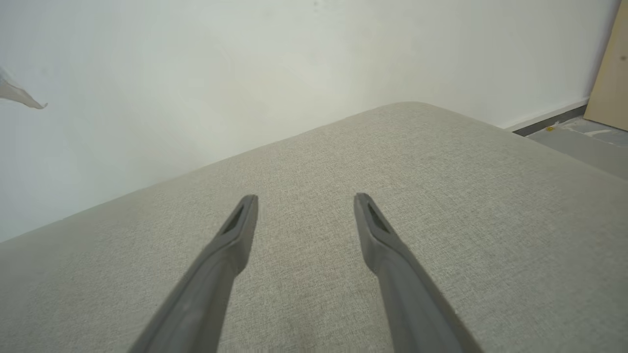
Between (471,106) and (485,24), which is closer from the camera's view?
(485,24)

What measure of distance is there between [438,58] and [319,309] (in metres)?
0.682

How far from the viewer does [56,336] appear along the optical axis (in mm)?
195

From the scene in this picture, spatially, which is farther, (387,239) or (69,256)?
(69,256)

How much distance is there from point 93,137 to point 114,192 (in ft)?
0.475

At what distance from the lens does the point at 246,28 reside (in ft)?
1.619

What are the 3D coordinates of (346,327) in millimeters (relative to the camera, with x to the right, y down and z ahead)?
(20, 87, 156)

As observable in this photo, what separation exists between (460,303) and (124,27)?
0.684m

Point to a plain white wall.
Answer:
(245,59)

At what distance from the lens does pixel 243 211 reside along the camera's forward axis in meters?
0.097

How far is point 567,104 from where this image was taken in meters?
0.751

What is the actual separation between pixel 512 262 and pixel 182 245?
28.7 centimetres

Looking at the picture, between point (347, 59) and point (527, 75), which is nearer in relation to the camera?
point (347, 59)

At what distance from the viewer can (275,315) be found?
0.564 ft

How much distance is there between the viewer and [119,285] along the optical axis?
0.224 metres

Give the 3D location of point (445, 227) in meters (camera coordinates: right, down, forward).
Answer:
(0.106, 0.026, 0.195)

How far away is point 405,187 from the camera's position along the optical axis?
0.243m

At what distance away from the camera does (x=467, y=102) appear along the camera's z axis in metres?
0.674
